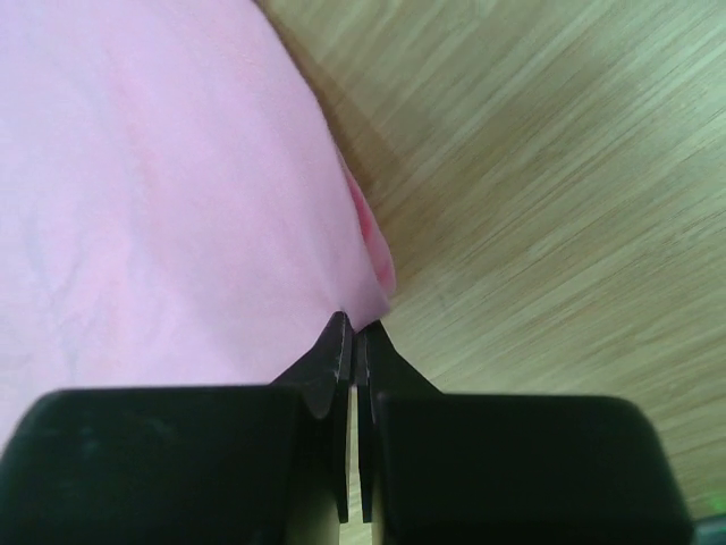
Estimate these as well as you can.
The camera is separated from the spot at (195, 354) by 22.9 centimeters.
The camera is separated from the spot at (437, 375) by 18.2 centimeters.
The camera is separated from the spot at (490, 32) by 12.8 centimeters.
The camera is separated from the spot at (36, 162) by 21.9 centimeters.
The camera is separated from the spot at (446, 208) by 15.3 centimeters.
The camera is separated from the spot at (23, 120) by 21.1 centimeters.
